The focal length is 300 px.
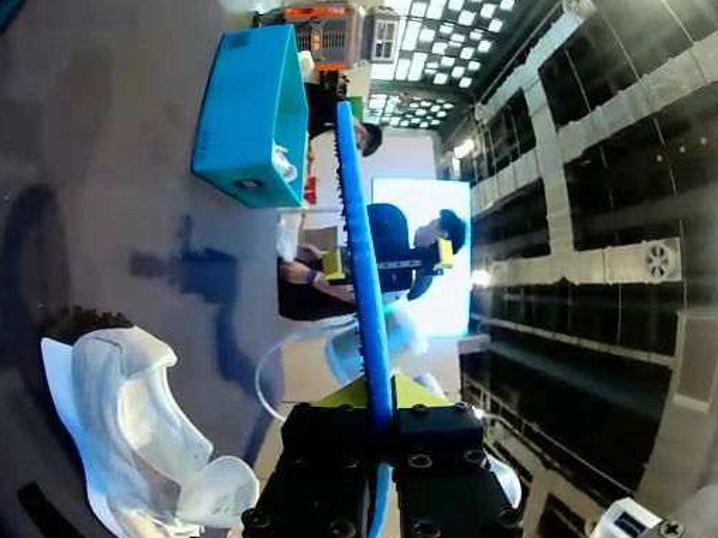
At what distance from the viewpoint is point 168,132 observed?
1.049 feet

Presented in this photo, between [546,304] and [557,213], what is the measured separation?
63.66 inches

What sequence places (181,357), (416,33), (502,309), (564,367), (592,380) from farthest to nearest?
(502,309) → (416,33) → (564,367) → (592,380) → (181,357)

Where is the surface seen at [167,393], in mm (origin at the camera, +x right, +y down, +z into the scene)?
(-171, 109, 208)

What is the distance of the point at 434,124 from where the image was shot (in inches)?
278.92

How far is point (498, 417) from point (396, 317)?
6.89 meters

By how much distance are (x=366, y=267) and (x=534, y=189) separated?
578.9 cm

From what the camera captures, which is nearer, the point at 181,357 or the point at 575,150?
the point at 181,357

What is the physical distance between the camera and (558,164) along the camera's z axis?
3939 mm

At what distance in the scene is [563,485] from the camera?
3.43 m

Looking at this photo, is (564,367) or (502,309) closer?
(564,367)

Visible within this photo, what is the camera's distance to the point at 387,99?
6431mm

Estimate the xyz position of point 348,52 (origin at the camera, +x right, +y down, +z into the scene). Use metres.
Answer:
(-0.157, -2.193, 2.470)

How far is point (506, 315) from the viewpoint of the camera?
18.672 feet

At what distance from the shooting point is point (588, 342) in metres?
3.53

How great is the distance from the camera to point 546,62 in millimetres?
3640

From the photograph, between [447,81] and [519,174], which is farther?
[447,81]

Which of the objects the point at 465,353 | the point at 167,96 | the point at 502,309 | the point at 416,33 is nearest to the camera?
the point at 167,96

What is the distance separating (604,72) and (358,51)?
3.67 metres

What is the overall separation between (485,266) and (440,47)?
16.474 feet

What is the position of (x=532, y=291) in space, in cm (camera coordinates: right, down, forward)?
(322.3, 44.6, 492.4)

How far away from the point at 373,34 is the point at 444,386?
11.056ft

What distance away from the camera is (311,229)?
6.378 feet
